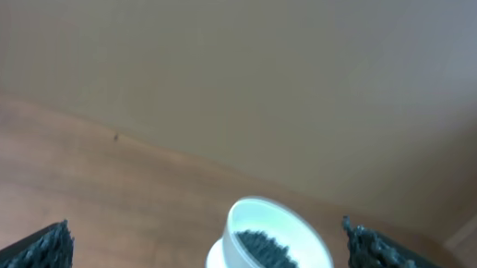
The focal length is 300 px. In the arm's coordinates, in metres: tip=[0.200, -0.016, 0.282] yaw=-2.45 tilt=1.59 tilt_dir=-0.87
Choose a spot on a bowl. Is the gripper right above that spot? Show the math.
Bowl: at (276, 262)
Spot straight below the gripper: below the picture
Gap right in the picture ≈ 0.205 m
Gap up in the picture ≈ 0.263 m
Picture right, in the arm's axes = (cos(yaw), sin(yaw)) = (cos(-2.45), sin(-2.45)) = (-0.770, -0.638)
Picture up, in the arm's axes = (-sin(yaw), cos(yaw)) = (0.638, -0.770)
Move = gap right × picture right + gap up × picture up = 0.205 × (-0.770, -0.638) + 0.263 × (0.638, -0.770) = (0.010, -0.333) m
Goal = tip + move = (0.200, -0.016) + (0.010, -0.333) = (0.210, -0.349) m
Distance to move = √(0.010² + (-0.333)²) = 0.333 m
Lined up (within 0.02 m)? 0.333 ≥ 0.02, so no
